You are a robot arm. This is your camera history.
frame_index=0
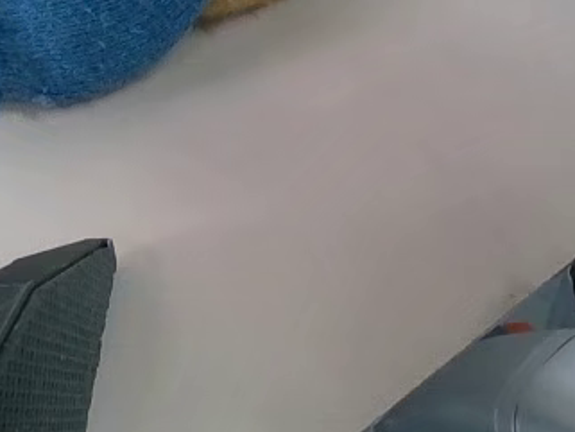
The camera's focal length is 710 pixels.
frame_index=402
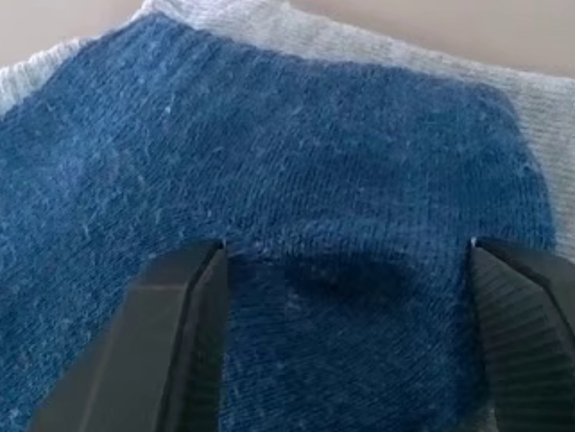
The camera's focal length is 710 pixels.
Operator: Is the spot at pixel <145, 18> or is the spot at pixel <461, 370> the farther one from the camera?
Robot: the spot at pixel <145, 18>
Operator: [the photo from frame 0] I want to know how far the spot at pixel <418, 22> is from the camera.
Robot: 5.5 in
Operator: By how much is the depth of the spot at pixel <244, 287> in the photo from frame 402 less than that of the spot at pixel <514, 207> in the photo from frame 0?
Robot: 0.9 in
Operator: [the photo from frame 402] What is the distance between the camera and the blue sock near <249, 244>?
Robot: 4.1 in
